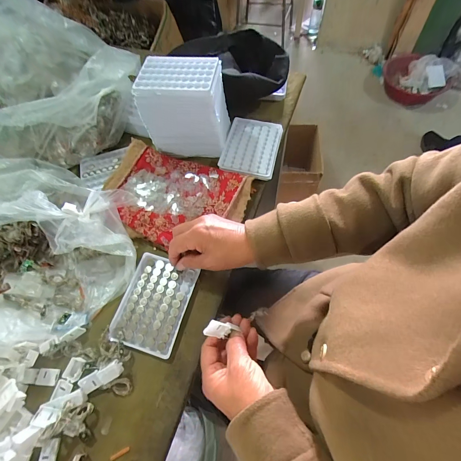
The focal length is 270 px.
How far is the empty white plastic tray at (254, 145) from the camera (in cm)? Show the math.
Edges: (258, 120), (244, 174)
Physical span ≈ 10.1 cm
Span in pixels = √((258 − 244)² + (174 − 120)²) = 56 px
Distance = focal length × physical span / span in pixels = 270 × 10.1 / 56 = 48.7 cm
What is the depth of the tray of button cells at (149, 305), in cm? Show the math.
Edges: (166, 258), (134, 348)
Physical span ≈ 13.6 cm
Span in pixels = √((166 − 134)² + (348 − 258)²) = 96 px
Distance = focal length × physical span / span in pixels = 270 × 13.6 / 96 = 38.2 cm
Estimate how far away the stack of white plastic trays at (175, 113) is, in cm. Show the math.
Edges: (181, 56), (181, 156)
Physical span ≈ 17.3 cm
Span in pixels = 156 − 56 = 100 px
Distance = focal length × physical span / span in pixels = 270 × 17.3 / 100 = 46.7 cm
